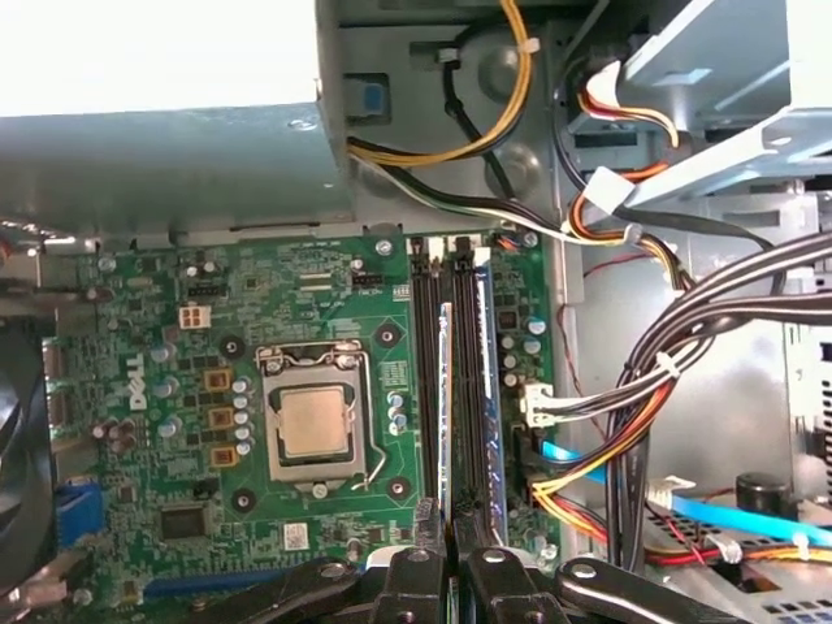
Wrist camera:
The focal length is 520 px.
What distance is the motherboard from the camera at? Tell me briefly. Looks like 24.3 cm.
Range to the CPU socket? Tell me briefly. About 24.8 cm.
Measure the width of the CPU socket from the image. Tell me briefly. 5.0 cm or so.
